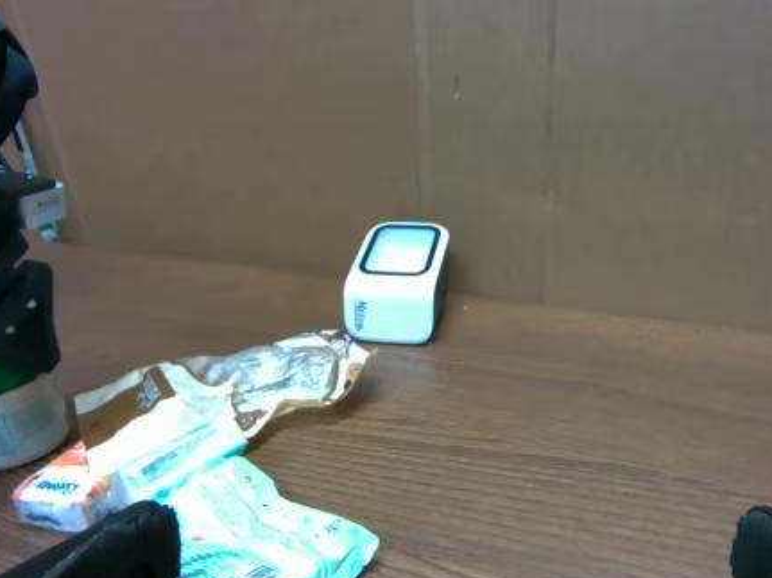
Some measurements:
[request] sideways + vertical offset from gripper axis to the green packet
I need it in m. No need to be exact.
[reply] Left: 0.10 meters / down: 0.16 meters.
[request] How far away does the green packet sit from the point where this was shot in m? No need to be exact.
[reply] 0.30 meters.
